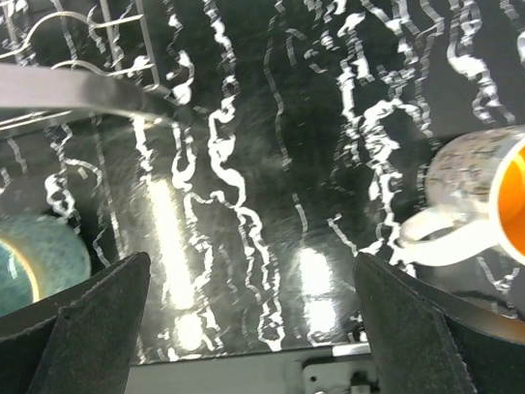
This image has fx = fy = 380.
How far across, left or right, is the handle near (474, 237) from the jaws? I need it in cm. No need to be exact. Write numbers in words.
right: thirteen centimetres
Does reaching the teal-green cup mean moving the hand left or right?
left
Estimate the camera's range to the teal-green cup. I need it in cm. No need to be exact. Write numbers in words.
thirty-one centimetres
